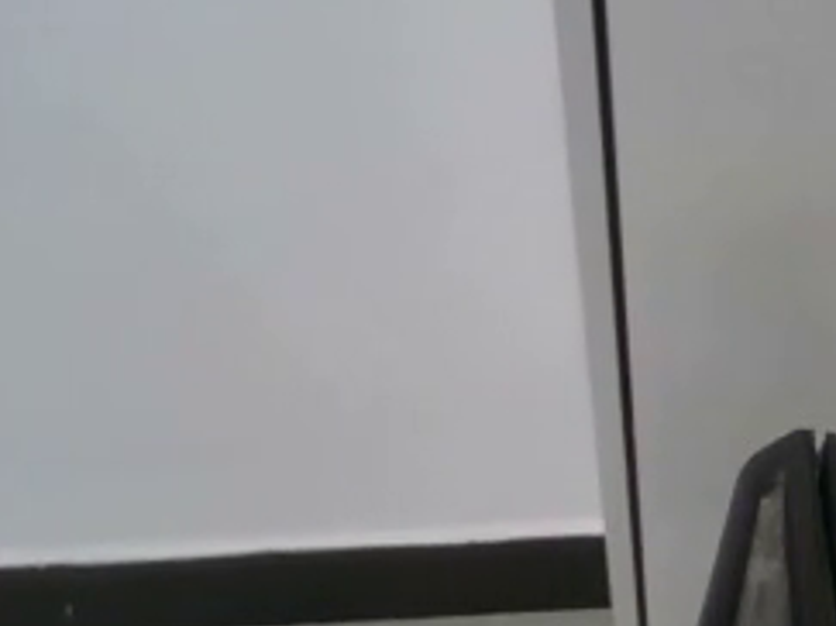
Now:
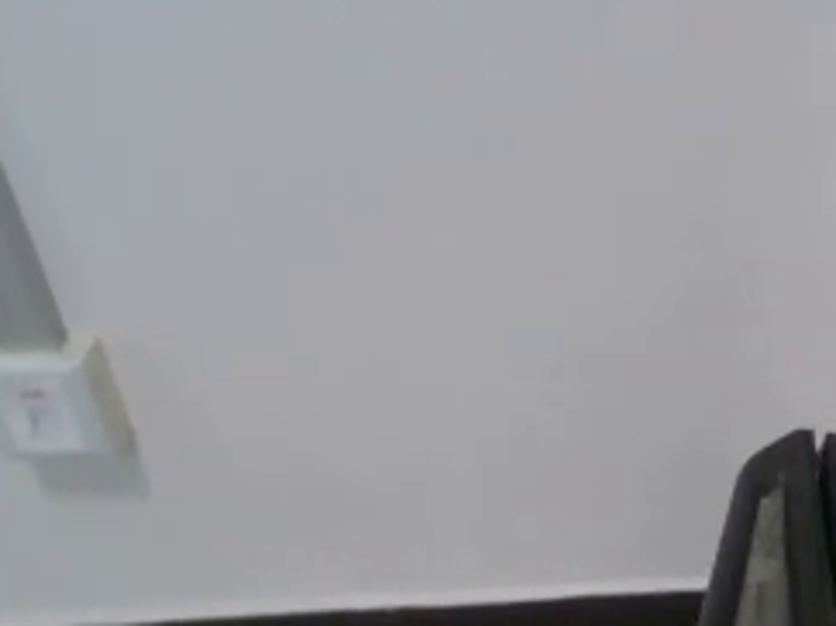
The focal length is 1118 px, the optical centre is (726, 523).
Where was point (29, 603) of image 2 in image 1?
out of view
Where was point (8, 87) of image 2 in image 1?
out of view
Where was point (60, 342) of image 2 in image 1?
out of view
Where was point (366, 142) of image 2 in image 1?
out of view
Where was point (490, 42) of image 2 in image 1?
out of view
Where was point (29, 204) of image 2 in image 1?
out of view
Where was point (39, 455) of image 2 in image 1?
out of view
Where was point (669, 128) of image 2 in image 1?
out of view
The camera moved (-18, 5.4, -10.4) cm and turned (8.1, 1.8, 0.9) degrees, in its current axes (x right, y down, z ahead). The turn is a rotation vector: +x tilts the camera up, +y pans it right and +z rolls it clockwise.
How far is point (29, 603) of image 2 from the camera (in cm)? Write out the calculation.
Match in image 1: out of view, so can't triangulate
Depth by eye ≈ 62.1 cm
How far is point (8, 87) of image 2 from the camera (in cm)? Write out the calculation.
Match in image 1: out of view, so can't triangulate
Depth by eye ≈ 48.0 cm
